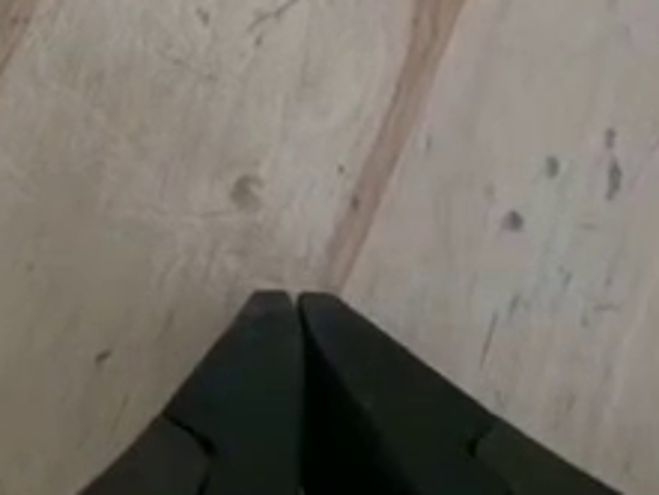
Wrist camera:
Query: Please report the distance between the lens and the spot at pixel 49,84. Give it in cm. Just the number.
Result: 10.9
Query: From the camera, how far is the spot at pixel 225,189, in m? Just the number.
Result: 0.112
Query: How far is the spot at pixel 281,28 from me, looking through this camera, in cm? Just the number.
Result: 11.5
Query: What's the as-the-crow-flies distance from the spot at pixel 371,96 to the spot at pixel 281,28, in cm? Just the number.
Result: 1.4
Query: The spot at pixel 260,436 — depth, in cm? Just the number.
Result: 7.2
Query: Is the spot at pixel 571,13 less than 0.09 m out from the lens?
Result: no
